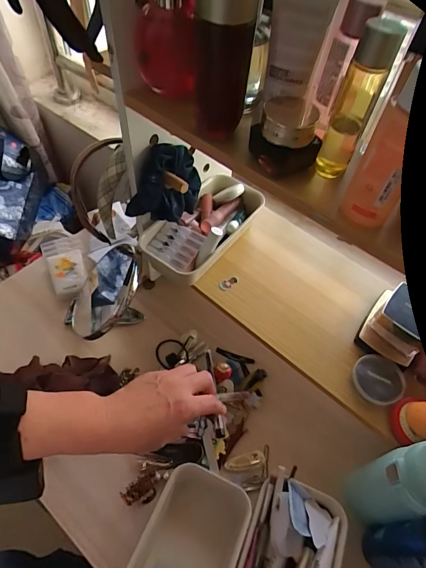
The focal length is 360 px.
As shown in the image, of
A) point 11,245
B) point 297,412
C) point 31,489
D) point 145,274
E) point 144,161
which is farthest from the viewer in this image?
point 11,245

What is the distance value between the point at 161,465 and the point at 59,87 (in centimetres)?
98.9

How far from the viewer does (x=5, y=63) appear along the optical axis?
81.4cm

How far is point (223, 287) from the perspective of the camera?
20.18 inches

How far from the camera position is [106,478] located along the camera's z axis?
1.476 ft

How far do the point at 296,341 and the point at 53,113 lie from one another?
858 mm

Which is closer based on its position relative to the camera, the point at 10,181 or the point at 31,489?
the point at 31,489

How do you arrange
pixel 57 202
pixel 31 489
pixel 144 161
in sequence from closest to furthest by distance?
pixel 31 489, pixel 144 161, pixel 57 202

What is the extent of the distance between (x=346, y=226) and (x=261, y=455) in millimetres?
336

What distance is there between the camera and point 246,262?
1.806 ft

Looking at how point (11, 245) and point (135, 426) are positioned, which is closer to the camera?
point (135, 426)

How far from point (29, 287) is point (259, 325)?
374mm

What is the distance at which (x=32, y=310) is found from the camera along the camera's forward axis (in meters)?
0.571

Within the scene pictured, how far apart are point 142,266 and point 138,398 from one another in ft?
0.942

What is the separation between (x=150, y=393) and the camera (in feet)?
1.197

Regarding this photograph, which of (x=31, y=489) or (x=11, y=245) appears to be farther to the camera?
(x=11, y=245)

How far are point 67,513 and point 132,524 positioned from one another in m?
0.080

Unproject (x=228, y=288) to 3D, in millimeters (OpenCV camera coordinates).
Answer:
(22, 7, 515)

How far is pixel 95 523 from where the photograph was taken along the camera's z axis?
1.403 feet

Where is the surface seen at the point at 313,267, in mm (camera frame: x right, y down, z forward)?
(160, -26, 568)

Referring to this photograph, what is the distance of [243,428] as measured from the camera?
0.495 metres

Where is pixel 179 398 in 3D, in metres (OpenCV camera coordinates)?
(-0.035, 0.118, 0.369)

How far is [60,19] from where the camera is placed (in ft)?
1.048
